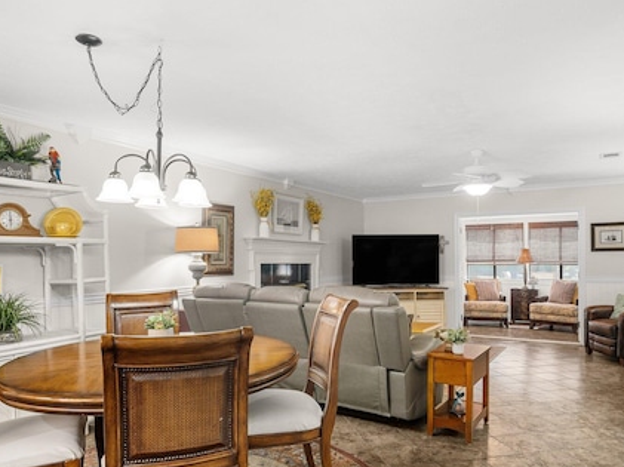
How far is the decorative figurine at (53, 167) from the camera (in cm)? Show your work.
Edges: (53, 146), (56, 183)
True size ≈ 26.6 cm
Apparent size = √((56 - 53)² + (183 - 146)²) = 37 px
Focal length ≈ 480 px
Distance = focal length · true size / apparent size = 480 · 26.6 / 37 = 345.1 cm
